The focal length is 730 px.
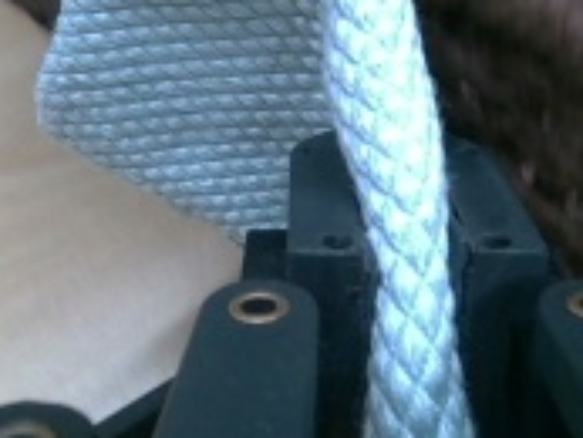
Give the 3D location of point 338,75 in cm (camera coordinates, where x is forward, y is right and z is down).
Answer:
(8.9, 0.6, -1.8)

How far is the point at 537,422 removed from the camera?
0.250 ft

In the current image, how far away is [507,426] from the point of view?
8.3 cm

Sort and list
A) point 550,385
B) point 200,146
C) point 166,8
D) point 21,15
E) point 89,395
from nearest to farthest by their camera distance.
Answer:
point 550,385 → point 166,8 → point 200,146 → point 89,395 → point 21,15

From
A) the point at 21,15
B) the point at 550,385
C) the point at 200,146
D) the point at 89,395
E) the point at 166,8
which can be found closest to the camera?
the point at 550,385

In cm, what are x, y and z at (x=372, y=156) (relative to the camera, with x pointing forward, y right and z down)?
(8.5, 1.0, -0.7)

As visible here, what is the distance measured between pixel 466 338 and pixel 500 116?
52mm

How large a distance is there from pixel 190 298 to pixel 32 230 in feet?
0.155

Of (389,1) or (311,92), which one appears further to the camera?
(311,92)

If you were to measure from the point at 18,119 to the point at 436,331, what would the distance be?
170mm

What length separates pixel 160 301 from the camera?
0.627 ft

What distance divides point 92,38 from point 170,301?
0.093m

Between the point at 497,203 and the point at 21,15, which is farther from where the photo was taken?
the point at 21,15

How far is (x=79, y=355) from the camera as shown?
0.605 feet

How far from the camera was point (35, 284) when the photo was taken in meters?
0.192

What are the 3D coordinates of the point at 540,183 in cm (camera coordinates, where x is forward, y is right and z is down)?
(12.7, 4.4, -0.6)

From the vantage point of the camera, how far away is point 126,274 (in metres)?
0.194

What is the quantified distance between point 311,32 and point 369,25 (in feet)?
0.061

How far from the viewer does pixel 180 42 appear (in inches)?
4.38

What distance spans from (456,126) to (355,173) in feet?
0.128

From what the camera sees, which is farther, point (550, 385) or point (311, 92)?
point (311, 92)

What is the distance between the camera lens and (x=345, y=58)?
0.289ft

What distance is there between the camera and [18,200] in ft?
0.663
